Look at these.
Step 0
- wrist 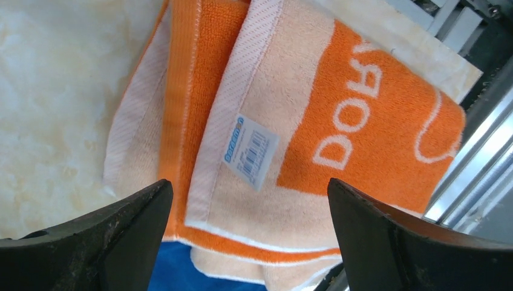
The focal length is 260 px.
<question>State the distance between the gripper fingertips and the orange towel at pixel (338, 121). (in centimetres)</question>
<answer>~7.2cm.</answer>
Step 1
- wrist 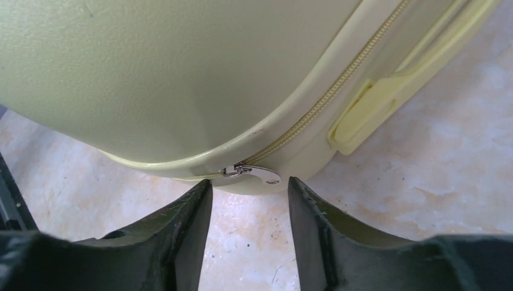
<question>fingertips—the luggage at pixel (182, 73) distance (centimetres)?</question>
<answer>~7.6cm.</answer>
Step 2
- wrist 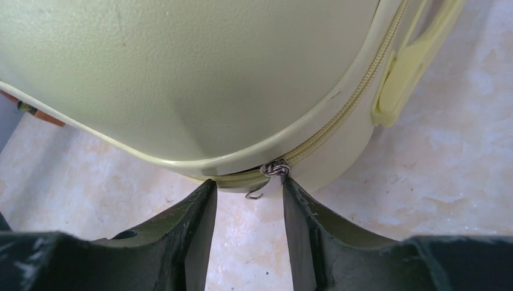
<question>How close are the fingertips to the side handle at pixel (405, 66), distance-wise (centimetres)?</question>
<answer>~11.1cm.</answer>
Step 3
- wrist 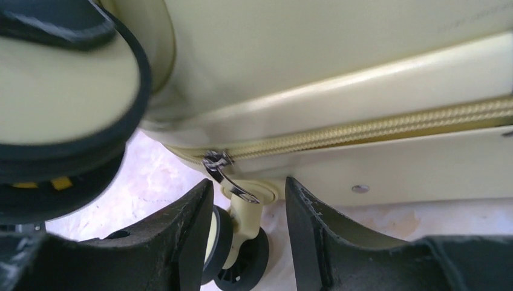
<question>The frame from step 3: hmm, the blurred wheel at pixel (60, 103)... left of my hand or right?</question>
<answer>Left.</answer>
